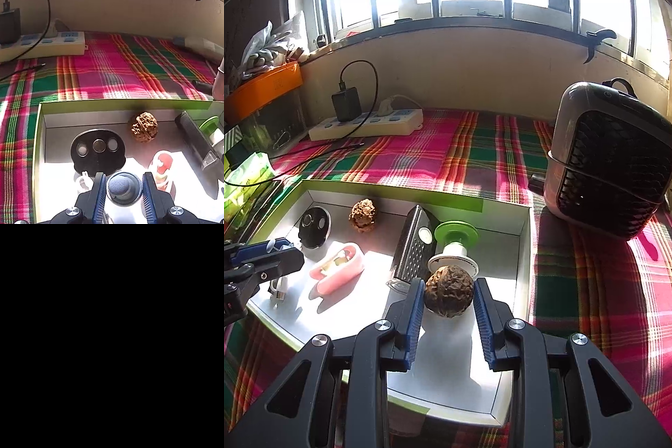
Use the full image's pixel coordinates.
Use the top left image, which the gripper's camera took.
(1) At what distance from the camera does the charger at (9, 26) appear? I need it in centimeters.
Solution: It's about 26.1 centimeters away.
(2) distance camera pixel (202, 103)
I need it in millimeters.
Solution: Roughly 199 millimeters.
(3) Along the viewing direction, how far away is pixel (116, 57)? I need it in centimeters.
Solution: Around 33.3 centimeters.
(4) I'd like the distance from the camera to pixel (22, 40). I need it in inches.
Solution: Looks like 11.6 inches.
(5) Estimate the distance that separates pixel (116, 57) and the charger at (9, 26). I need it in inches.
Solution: About 8.7 inches, straight-line.
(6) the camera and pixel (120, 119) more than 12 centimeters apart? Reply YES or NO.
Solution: YES
